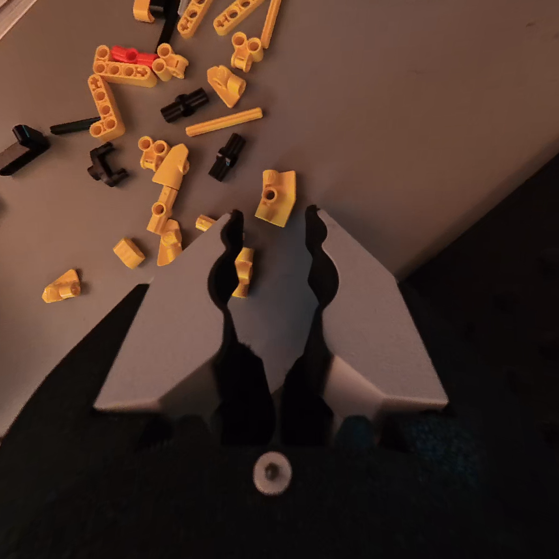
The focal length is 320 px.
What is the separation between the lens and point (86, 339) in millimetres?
78

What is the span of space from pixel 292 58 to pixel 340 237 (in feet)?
0.34

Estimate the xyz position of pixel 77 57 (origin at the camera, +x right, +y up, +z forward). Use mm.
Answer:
(-110, 122, 161)

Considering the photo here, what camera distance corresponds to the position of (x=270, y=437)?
0.518 feet

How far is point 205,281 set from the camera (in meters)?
0.10

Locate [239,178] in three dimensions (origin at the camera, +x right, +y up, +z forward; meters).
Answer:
(-0.021, 0.052, 0.157)

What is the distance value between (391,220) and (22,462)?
0.483 feet

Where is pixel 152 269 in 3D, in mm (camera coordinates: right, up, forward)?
(-67, 7, 164)

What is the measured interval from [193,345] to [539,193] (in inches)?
5.78

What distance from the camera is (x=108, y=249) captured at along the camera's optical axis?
16.7 centimetres

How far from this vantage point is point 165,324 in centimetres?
8.2

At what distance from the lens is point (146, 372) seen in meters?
0.07

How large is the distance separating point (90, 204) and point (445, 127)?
0.18m

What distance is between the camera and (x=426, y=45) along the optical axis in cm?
14.3

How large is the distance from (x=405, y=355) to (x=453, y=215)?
10.0cm

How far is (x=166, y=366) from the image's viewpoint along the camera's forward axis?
7.2 cm

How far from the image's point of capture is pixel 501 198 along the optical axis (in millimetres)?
144
